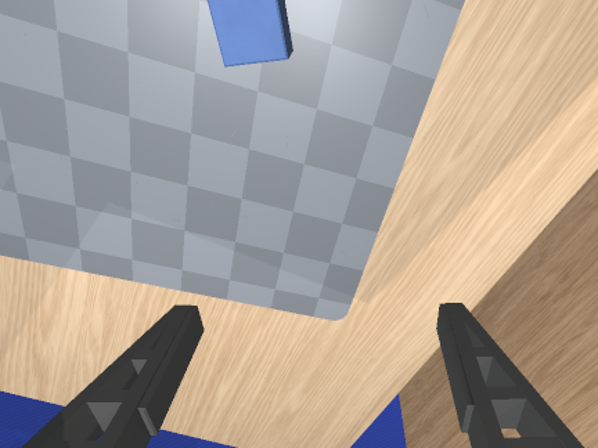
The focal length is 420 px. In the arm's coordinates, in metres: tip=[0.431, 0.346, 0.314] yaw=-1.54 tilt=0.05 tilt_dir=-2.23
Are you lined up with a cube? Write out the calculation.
Cube: at (251, 22)
Spot straight below the gripper: (331, 80)
Gap right in the image ≈ -0.053 m
Gap up in the image ≈ 0.046 m
Image right, in the arm's axes = (cos(yaw), sin(yaw)) = (cos(-1.54), sin(-1.54)) = (0.031, -1.000)
Image up, in the arm's axes = (-sin(yaw), cos(yaw)) = (1.000, 0.031)
Move = gap right * image right + gap up * image up = -0.053 * (0.031, -1.000) + 0.046 * (1.000, 0.031) = (0.044, 0.054) m
Goal = tip + move = (0.431, 0.346) + (0.044, 0.054) = (0.475, 0.400) m
Length of the move = sqrt(0.044^2 + 0.054^2) = 0.070 m
Lined up (within 0.02 m)? 0.070 >= 0.02, so no
